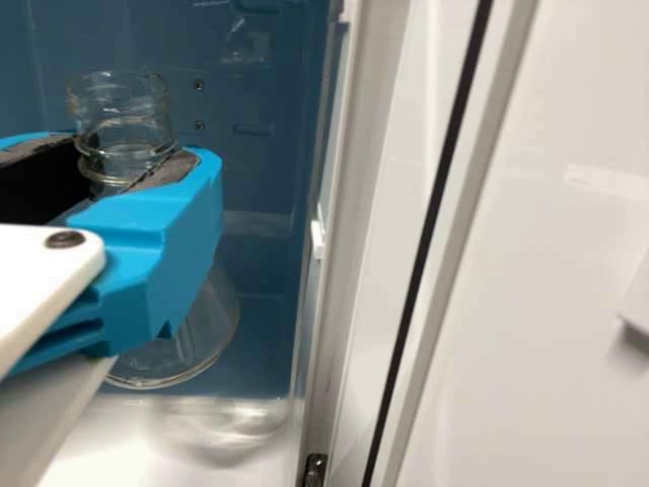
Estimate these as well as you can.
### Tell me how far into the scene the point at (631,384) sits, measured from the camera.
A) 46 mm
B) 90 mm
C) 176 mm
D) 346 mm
B

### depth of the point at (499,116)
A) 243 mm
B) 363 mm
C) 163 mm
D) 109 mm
D

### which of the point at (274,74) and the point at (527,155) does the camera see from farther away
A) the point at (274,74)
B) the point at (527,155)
A

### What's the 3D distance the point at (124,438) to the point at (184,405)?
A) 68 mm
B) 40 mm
B

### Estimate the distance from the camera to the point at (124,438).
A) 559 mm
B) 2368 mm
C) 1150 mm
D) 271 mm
D

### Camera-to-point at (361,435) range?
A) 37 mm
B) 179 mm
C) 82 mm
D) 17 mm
B

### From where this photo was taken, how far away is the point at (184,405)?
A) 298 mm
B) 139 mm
A

